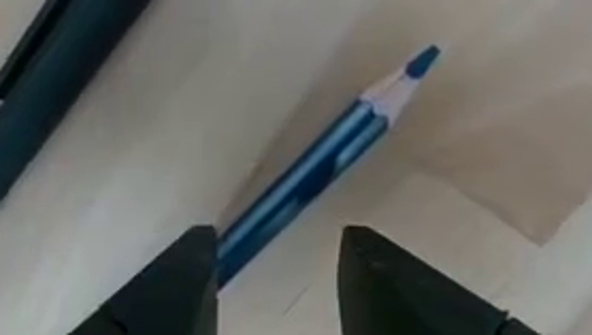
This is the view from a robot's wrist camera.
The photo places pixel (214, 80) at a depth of 0.11 m.
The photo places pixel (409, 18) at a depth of 0.11 m.
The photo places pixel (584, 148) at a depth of 0.11 m.
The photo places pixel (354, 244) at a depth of 0.10 m.
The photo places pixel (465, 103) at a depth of 0.11 m.
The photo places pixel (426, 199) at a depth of 0.12 m.
